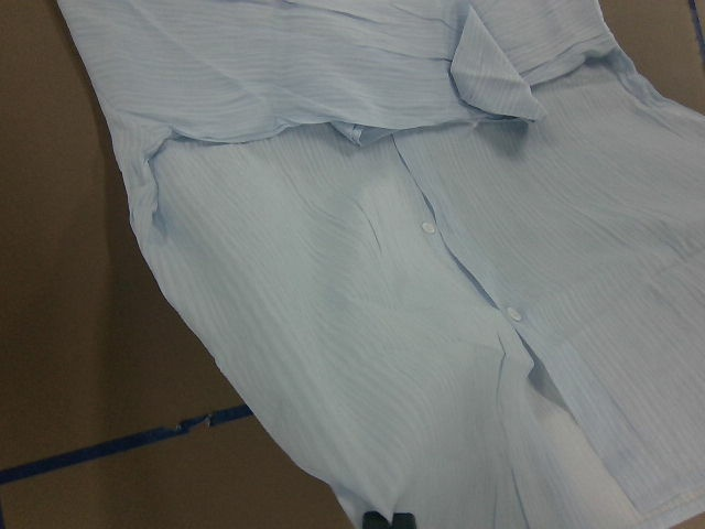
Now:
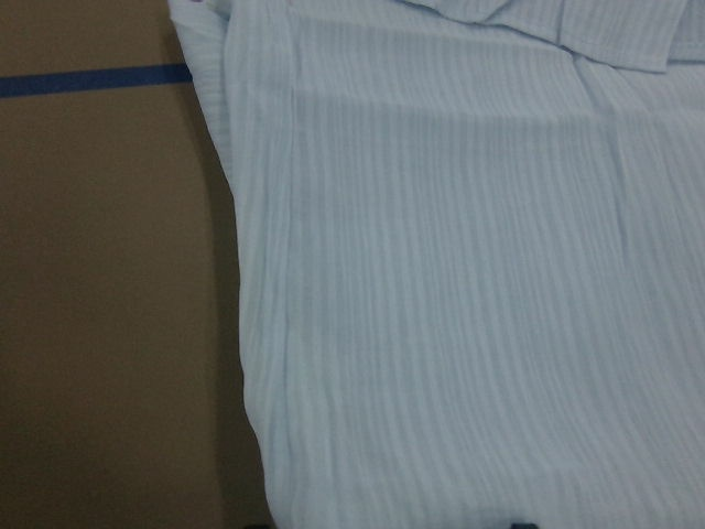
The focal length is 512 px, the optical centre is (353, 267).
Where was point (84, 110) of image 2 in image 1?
out of view
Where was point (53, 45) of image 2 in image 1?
out of view
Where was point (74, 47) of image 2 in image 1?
out of view
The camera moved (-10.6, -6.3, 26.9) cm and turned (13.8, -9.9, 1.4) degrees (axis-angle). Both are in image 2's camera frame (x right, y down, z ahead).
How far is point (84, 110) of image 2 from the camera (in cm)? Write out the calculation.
In image 1: out of view, so can't triangulate
Depth by eye: about 21.0 cm
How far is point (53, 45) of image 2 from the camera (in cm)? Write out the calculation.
In image 1: out of view, so can't triangulate
Depth by eye: about 21.8 cm
